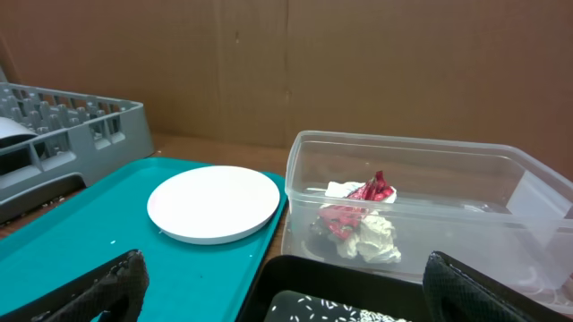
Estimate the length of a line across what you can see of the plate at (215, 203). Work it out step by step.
True size ≈ 17.9 cm
Edge pixels: (147, 205), (277, 205)
Size in the image = 277 - 147 = 130 px
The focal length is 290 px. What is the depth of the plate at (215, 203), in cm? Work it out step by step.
Depth = focal length * true size / size in the image = 290 * 17.9 / 130 = 39.9 cm
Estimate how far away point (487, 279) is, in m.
0.072
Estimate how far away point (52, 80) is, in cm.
74.2
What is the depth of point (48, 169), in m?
0.423
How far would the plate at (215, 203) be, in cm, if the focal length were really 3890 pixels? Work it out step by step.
Depth = focal length * true size / size in the image = 3890 * 17.9 / 130 = 535.6 cm
